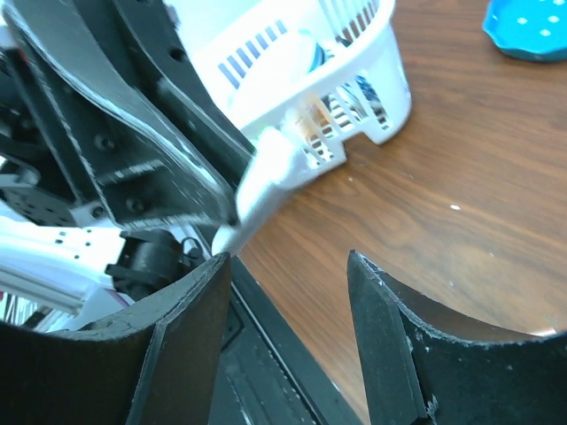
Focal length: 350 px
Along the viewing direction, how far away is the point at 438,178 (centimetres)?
41.1

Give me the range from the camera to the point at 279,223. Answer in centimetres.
52.2

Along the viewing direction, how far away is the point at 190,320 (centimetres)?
9.4

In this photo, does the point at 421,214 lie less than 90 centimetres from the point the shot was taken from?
Yep

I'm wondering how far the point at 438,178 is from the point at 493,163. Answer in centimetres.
6.0

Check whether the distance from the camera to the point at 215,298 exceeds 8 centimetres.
Yep

